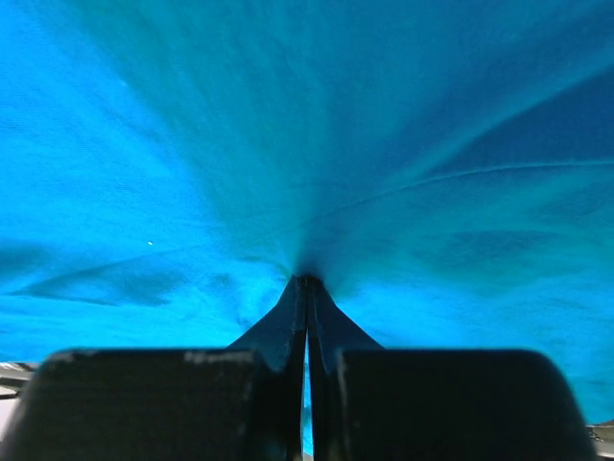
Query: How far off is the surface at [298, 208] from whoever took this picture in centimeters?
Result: It's 10.5 centimetres away.
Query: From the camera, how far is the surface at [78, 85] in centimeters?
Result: Looks like 8.3 centimetres.
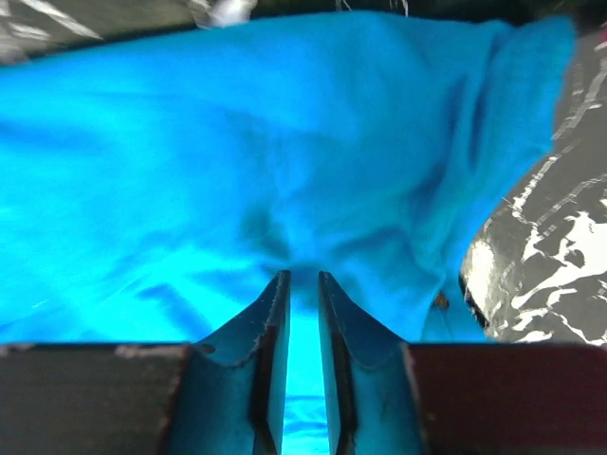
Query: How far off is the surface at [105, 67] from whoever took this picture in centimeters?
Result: It's 10.9 centimetres away.
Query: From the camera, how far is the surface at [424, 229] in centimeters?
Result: Looks like 14.2 centimetres.
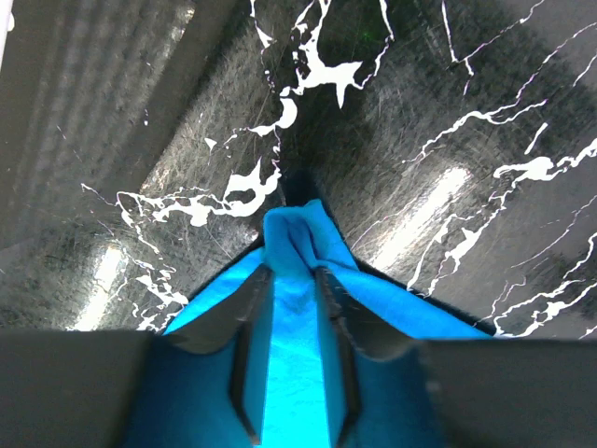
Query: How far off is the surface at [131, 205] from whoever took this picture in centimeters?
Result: It's 14.1 centimetres away.
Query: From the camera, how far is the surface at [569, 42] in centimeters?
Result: Looks like 10.8 centimetres.
